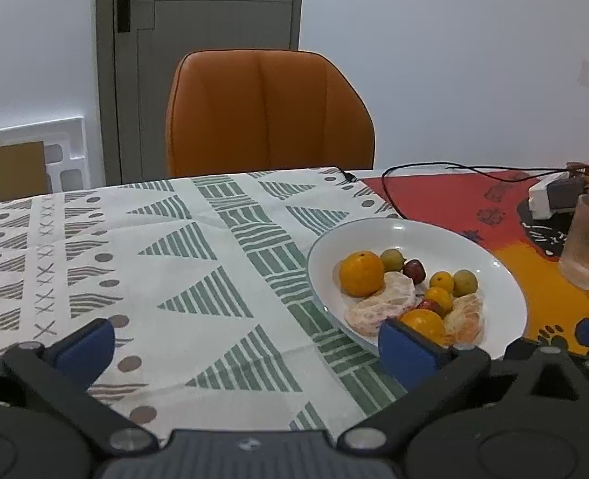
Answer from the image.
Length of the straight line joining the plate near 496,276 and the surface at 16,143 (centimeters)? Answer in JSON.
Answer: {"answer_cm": 172.2}
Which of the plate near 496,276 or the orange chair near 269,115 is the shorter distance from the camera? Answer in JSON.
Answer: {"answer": "plate"}
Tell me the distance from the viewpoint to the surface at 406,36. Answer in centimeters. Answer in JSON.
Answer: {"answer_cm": 110.4}
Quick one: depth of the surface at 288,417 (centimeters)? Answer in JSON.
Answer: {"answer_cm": 25.1}
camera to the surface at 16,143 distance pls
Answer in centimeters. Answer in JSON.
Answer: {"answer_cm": 134.0}
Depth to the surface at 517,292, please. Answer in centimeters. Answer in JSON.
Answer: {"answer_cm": 33.5}
